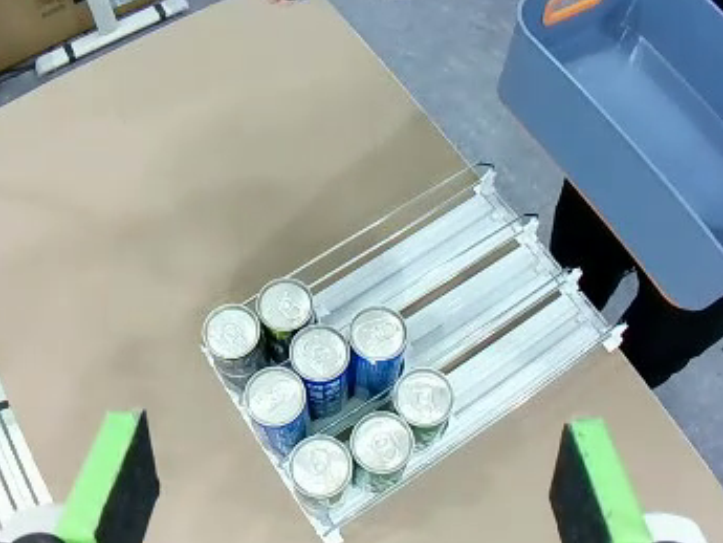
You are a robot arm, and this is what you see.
How far off is the spot at pixel 114,131 from the spot at pixel 468,328 (cm)? A rough figure will do. about 50 centimeters
Between the spot at pixel 468,328 and the spot at pixel 103,32, what's closest to the camera? the spot at pixel 468,328
The spot at pixel 361,156 from the spot at pixel 24,384, distance (cm)? A rough figure will do. about 47 centimeters
Compare the depth of the spot at pixel 114,131 and the spot at pixel 24,384; which is closer to the camera? the spot at pixel 24,384
How far off is the spot at pixel 562,110 from whoever took this picture (cm)? A rough figure will do. about 57 centimeters
Estimate, in the real 3D scene, the distance from the spot at pixel 103,32 to the spot at pixel 562,110. Use cm. A rough figure will do. about 184 centimeters
Give me the range from the camera to the spot at pixel 74,191. Use cm. A rough figure will do. about 86 centimeters
The spot at pixel 361,156 — depth (cm)? A rough figure will do. about 89 centimeters
